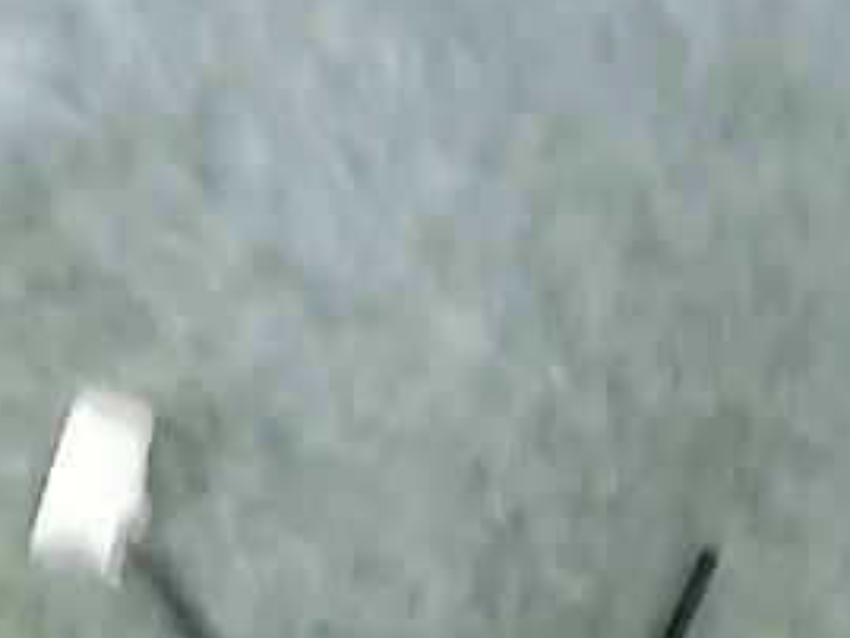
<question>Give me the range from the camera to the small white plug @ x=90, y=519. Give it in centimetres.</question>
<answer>Somewhere near 27.4 centimetres.</answer>
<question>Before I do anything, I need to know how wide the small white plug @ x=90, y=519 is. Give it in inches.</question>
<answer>I'd put it at 0.7 inches.</answer>
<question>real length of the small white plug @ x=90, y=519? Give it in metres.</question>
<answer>I'd put the small white plug @ x=90, y=519 at 0.034 metres.</answer>
